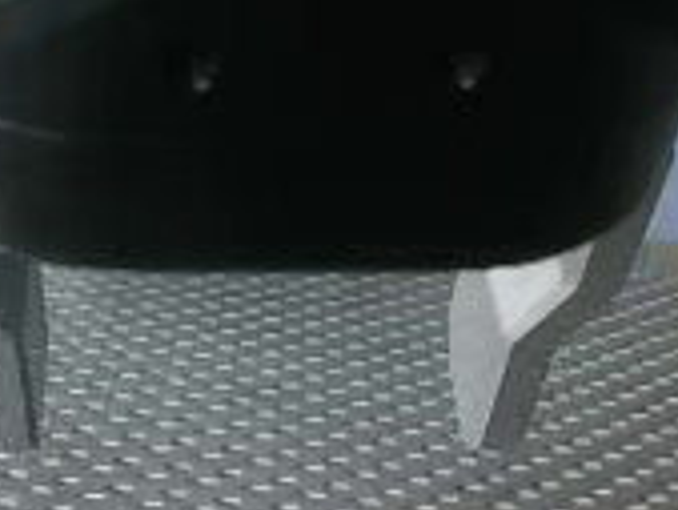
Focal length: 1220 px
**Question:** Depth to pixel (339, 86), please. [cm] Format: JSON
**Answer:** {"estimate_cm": 9.4}

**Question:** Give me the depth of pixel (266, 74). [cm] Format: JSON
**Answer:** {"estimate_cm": 9.2}

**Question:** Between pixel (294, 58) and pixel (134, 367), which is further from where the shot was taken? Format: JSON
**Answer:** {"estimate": "pixel (134, 367)"}

